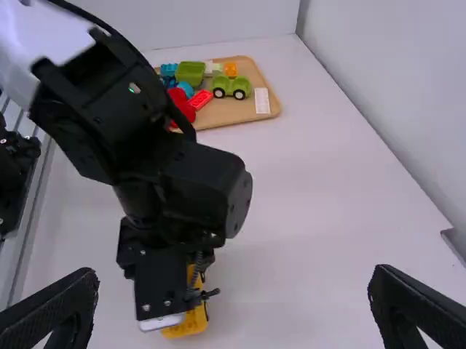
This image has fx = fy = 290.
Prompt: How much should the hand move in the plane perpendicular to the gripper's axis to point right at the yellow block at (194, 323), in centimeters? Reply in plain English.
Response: The in-plane displacement between the gripper axis and the yellow block at (194, 323) amounts to 4.8 centimetres to the left and 23.1 centimetres down.

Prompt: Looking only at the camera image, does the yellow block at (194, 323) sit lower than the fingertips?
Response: Yes.

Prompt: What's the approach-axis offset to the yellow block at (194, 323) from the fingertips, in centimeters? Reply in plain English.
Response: Depth-wise, along the approach, the yellow block at (194, 323) lies in front of the fingers by 15.7 centimetres.

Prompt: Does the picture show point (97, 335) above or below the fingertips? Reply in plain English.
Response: Point (97, 335) appears below the fingertips in the picture.

